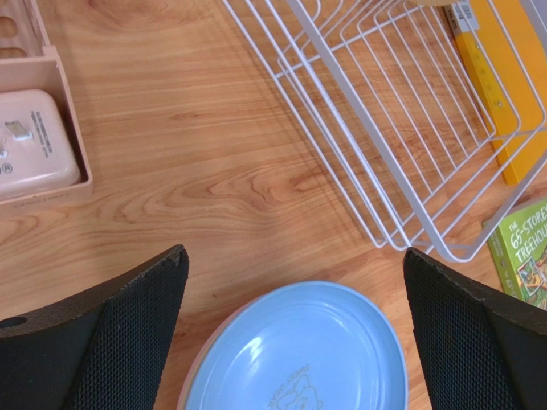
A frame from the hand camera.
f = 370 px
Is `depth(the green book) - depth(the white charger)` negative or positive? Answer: Positive.
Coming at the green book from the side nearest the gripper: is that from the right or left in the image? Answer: Left.
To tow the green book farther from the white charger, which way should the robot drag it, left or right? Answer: Right.
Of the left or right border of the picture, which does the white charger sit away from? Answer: Right.
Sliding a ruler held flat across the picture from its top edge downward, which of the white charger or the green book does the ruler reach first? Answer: The white charger.
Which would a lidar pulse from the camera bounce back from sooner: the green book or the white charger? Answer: The white charger.
